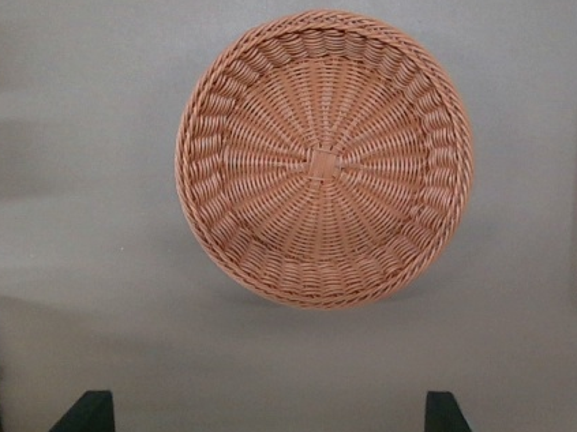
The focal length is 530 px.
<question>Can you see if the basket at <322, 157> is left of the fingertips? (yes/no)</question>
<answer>No</answer>
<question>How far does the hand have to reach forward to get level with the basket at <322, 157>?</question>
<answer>41.4 centimeters</answer>
